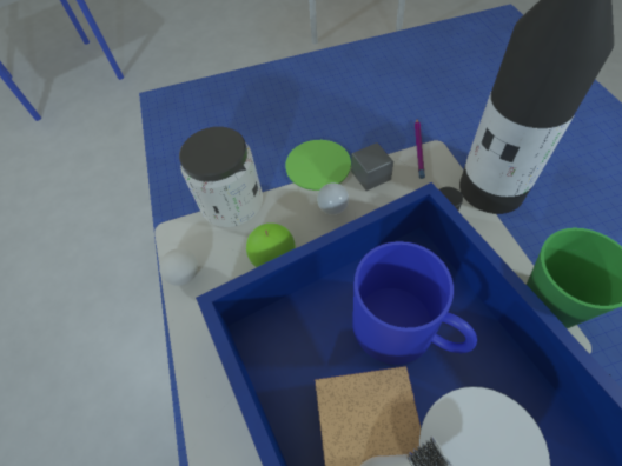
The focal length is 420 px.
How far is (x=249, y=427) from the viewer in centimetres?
37.1

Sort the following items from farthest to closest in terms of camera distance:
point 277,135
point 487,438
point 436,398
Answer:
point 277,135 → point 436,398 → point 487,438

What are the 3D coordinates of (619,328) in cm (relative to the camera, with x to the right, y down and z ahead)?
(34.5, 10.7, 46.9)

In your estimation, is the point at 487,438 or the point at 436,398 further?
the point at 436,398

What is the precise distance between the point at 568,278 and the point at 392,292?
0.655ft

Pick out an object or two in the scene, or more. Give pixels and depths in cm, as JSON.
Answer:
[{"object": "coaster", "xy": [487, 447], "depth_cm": 35.3}, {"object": "pen", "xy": [419, 150], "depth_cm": 61.6}, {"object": "cup", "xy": [583, 275], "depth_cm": 46.2}, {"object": "jar", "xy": [222, 175], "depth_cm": 48.9}]

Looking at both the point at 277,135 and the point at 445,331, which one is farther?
the point at 277,135

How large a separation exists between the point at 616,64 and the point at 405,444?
199.5 cm

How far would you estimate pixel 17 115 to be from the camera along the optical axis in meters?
1.782

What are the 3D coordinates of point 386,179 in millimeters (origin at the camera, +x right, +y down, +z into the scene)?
(109, -76, 593)

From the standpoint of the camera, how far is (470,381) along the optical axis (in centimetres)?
44.6

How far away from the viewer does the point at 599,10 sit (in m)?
0.341

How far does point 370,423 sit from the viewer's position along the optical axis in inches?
15.36

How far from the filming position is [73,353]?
3.964 feet

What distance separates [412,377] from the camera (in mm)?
453

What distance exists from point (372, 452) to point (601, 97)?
652mm

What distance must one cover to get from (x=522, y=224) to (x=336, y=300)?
268 millimetres

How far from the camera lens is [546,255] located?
17.82 inches
